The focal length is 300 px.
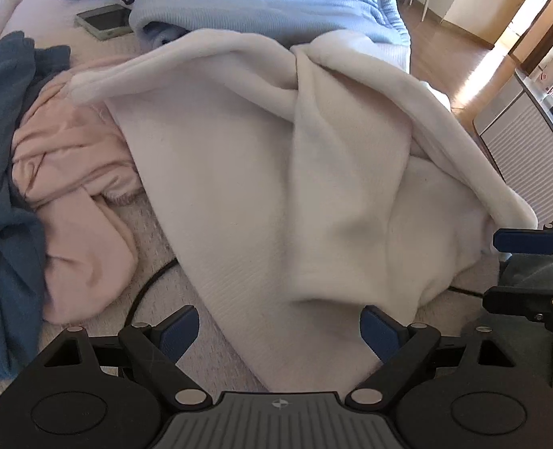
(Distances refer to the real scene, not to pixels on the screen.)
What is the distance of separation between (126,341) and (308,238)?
131mm

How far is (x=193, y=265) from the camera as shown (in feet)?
0.60

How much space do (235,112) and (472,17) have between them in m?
3.48

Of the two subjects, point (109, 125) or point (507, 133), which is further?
point (507, 133)

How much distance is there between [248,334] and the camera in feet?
0.58

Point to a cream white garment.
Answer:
[247, 180]

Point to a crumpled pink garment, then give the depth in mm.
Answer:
(74, 195), 170 mm

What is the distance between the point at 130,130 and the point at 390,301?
226mm

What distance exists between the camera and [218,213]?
0.20 metres

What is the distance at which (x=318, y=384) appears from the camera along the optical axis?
175mm

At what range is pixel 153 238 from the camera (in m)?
0.19

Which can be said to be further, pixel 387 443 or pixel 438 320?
pixel 438 320

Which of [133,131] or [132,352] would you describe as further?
[133,131]

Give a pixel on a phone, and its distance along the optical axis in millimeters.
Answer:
[105, 19], 276 millimeters

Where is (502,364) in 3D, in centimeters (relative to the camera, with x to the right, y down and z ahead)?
(6.6, 4.0, 6.2)

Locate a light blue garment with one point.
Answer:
[271, 7]

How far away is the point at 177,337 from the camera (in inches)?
4.12

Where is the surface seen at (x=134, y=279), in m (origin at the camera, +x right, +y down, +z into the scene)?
(-0.094, 0.036, 0.181)

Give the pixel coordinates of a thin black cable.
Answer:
[151, 280]

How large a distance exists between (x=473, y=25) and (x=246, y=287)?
3673mm

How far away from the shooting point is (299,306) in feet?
0.61

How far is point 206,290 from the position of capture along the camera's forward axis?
181 mm
